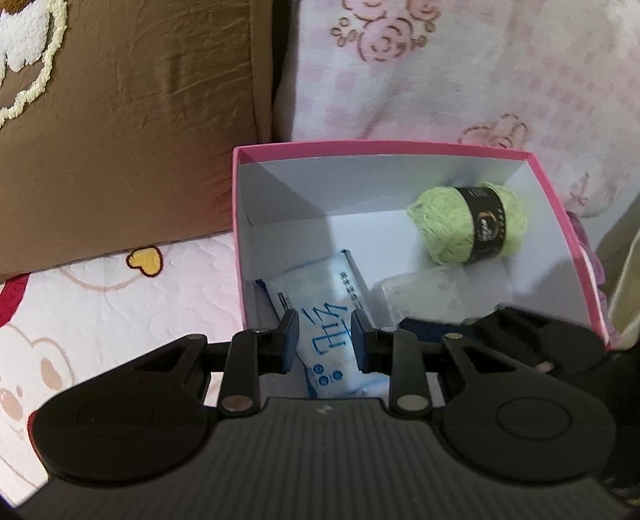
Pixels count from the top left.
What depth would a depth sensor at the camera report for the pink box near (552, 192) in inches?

around 8.9 inches

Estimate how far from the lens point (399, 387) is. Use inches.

around 2.6 inches

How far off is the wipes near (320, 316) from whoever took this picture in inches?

around 9.3 inches

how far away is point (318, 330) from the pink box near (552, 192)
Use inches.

around 10.2 inches

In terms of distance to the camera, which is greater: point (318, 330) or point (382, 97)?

point (318, 330)

